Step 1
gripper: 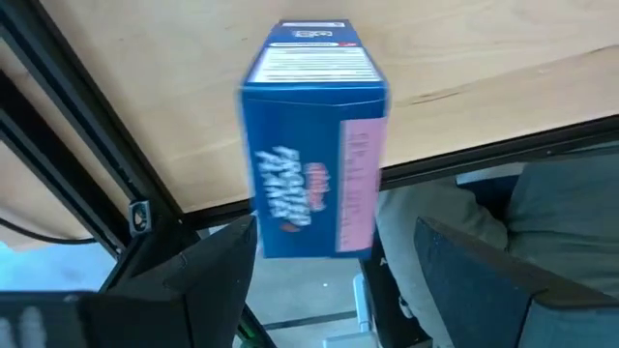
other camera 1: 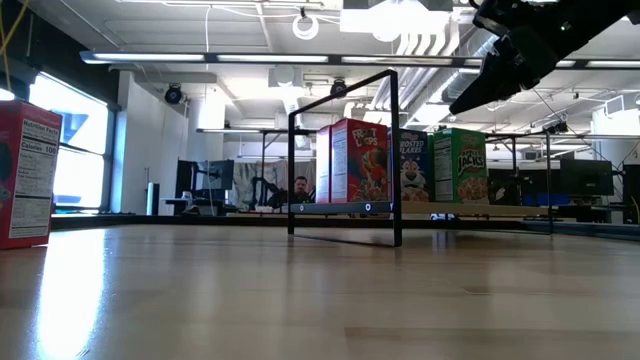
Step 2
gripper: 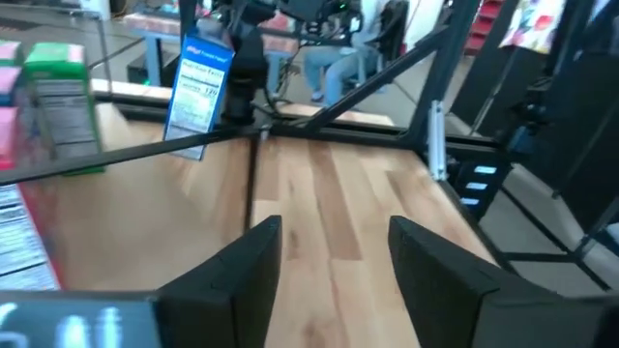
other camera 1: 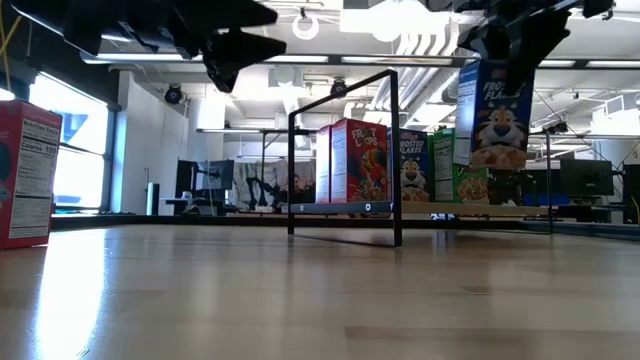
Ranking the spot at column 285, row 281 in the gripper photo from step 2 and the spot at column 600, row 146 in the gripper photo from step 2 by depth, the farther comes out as the spot at column 600, row 146 in the gripper photo from step 2.
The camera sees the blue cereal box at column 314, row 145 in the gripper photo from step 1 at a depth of 9.5 cm.
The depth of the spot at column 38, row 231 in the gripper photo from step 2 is 19.0 cm.
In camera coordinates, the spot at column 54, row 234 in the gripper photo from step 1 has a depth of 27.8 cm.
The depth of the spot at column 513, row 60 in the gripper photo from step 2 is 280.8 cm.
